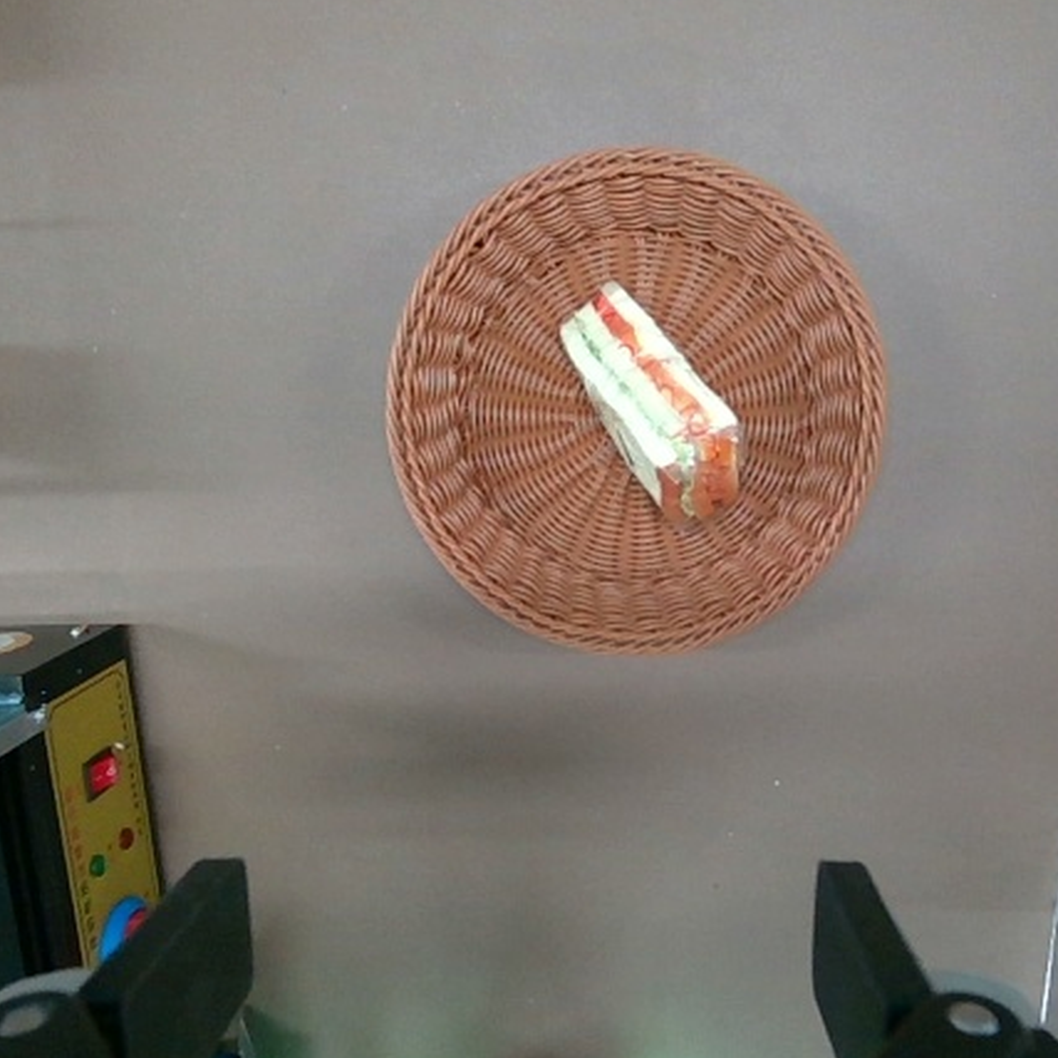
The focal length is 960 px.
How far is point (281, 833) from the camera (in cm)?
69.0
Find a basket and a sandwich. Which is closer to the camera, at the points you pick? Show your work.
Basket: pixel (481, 506), depth ≈ 61.3 cm
Sandwich: pixel (652, 405), depth ≈ 51.0 cm
Depths: 51.0 < 61.3
Closer: sandwich
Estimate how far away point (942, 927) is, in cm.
69.2
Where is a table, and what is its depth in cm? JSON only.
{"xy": [556, 754], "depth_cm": 67.1}
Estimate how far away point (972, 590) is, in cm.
63.9
